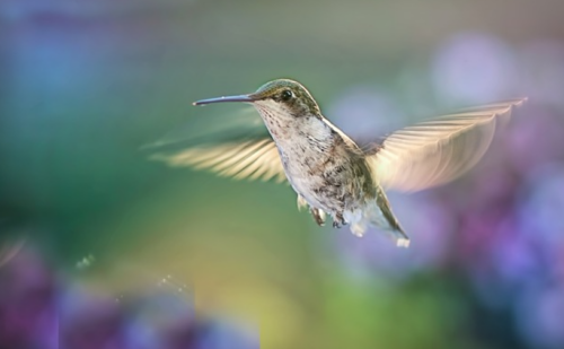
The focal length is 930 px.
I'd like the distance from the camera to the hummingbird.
270 millimetres

